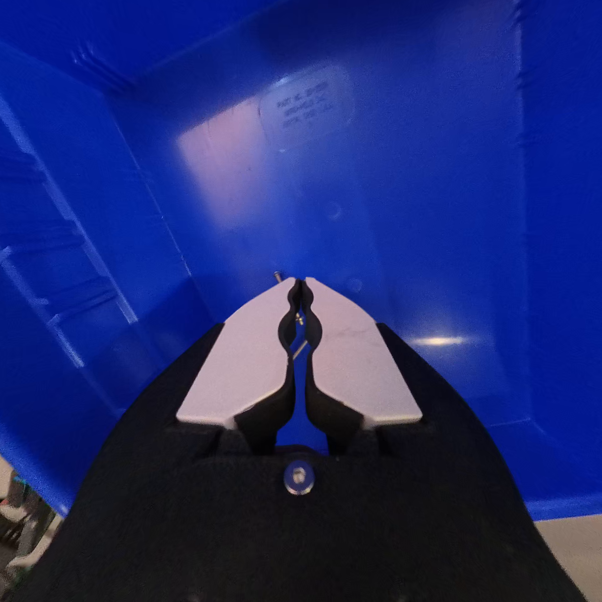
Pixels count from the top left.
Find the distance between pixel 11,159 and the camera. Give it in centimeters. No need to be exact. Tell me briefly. Relative to the camera, pixel 11,159 sits at a depth of 8 cm.
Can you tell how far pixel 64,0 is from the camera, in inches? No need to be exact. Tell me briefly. From the lens, pixel 64,0 is about 3 in away.
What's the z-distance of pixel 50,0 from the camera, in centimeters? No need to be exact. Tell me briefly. Pixel 50,0 lies at roughly 8 cm from the camera.
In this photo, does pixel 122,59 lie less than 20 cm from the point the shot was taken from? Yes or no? Yes
